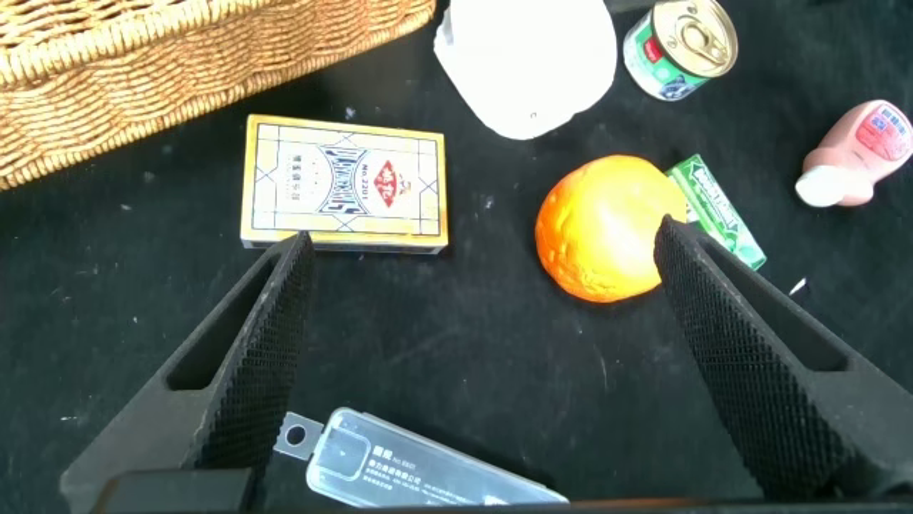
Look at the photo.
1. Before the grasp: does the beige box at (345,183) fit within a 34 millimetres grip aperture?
nope
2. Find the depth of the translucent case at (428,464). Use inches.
Somewhere near 8.1 inches.
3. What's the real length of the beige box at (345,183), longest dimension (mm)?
Roughly 95 millimetres at its longest.
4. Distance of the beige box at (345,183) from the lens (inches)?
I'd say 8.7 inches.
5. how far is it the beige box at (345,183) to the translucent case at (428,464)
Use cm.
About 13.5 centimetres, straight-line.
